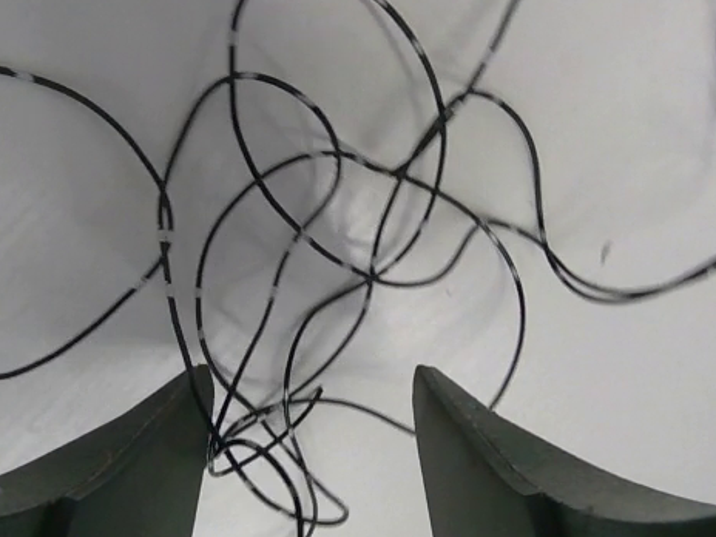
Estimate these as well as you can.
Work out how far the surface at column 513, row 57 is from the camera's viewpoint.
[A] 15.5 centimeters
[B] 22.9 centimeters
A
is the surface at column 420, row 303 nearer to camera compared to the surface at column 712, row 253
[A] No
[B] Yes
B
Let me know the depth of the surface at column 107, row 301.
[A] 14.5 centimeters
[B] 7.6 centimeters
A
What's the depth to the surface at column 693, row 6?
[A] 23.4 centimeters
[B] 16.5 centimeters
B
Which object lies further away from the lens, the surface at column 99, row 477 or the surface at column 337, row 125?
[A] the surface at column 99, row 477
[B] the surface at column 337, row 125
B
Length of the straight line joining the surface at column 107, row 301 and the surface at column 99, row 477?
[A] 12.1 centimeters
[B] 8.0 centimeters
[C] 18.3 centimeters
B
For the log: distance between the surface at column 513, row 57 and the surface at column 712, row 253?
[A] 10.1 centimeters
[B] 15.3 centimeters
A
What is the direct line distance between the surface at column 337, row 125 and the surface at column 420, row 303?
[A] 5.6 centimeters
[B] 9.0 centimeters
A
